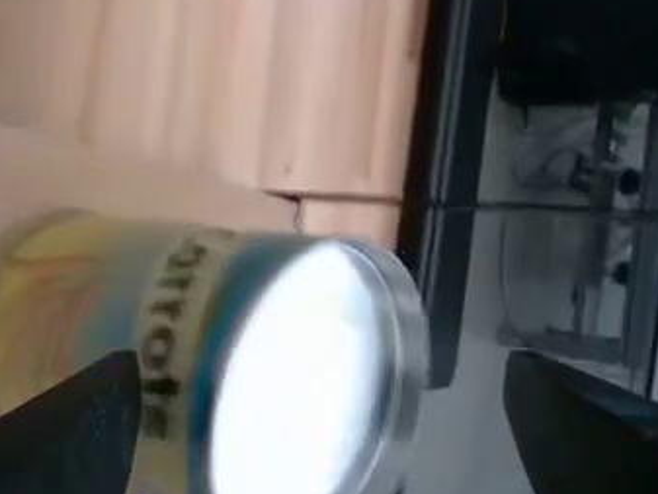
Prompt: Let me know the depth of point 268,141. I need it in mm. Tell me briefly.
Response: The camera is separated from point 268,141 by 310mm.

Prompt: Estimate the real-world distance between point 633,168 and point 65,100. I need it in mm. Tell me briefly.
Response: The 3D distance between point 633,168 and point 65,100 comes to 2878mm.

Prompt: Assess if point 219,155 is at a larger distance from the camera than point 651,127.
Response: nope

Prompt: Hey, which is nearer the camera, point 506,120 or point 57,71? Tell me briefly.
Response: Of point 506,120 and point 57,71, the camera is closer to point 57,71.

Prompt: Could you estimate how far point 65,100 is from the camera? I need it in mm. Tell me briefly.
Response: The camera sees point 65,100 at a depth of 223mm.

Prompt: How far from the camera would you say point 633,168 is? I need it in mm. Tell me briefly.
Response: Along the camera's viewing axis, point 633,168 is 2749mm out.

